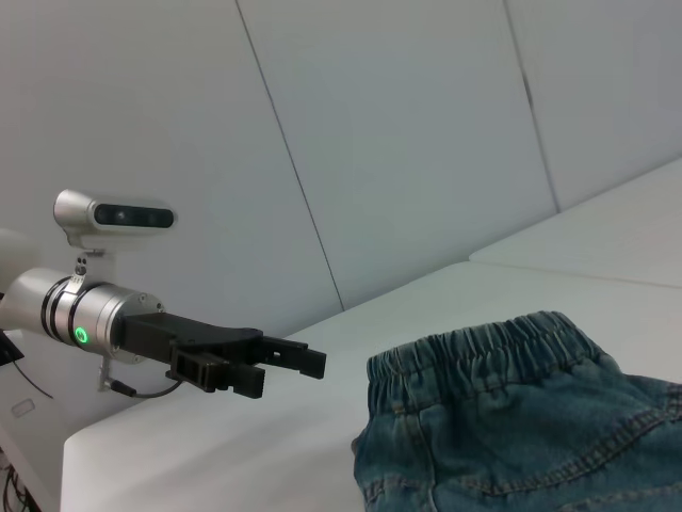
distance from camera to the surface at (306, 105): 89.1 centimetres
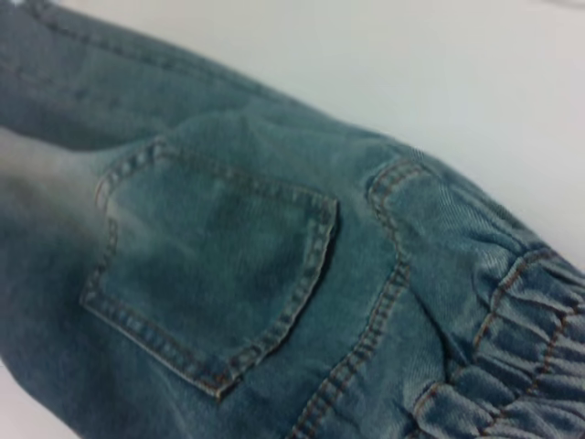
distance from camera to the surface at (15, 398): 28.6 centimetres
